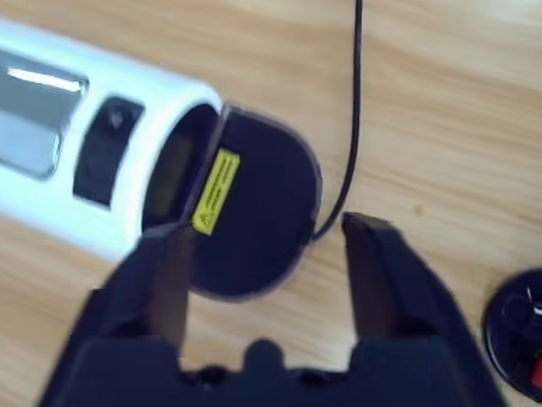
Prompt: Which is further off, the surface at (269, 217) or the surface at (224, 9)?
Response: The surface at (224, 9).

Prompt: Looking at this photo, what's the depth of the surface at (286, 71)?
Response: 417 millimeters.

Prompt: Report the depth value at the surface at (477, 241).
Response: 370 millimeters.

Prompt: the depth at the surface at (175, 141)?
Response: 235 millimeters.

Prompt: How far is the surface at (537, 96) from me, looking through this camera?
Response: 387 millimeters.

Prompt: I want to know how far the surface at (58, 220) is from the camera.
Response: 197 millimeters.

